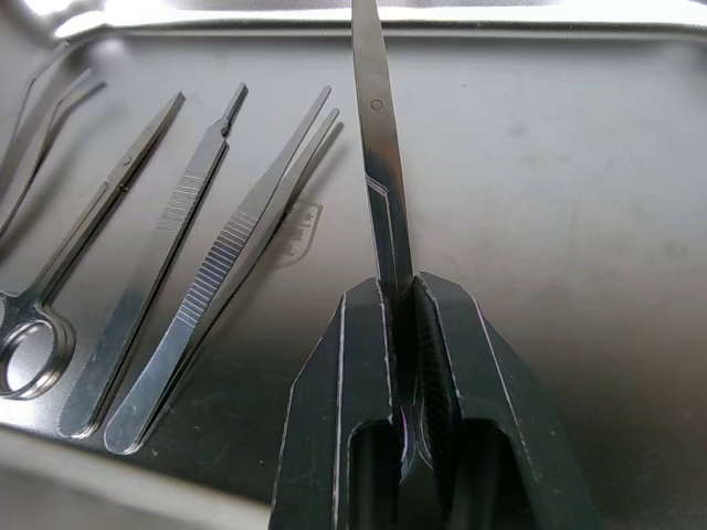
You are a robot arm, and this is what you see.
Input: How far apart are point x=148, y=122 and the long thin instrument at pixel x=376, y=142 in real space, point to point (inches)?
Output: Straight line: 4.4 inches.
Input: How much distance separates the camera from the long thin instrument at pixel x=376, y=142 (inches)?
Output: The long thin instrument at pixel x=376, y=142 sits about 4.2 inches away.
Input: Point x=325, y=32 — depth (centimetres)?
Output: Somewhere near 17.5 centimetres.
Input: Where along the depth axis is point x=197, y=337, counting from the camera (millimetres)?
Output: Somewhere near 121 millimetres.
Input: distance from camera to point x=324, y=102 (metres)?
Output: Around 0.159 metres.
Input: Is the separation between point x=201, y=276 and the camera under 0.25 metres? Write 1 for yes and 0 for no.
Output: 1
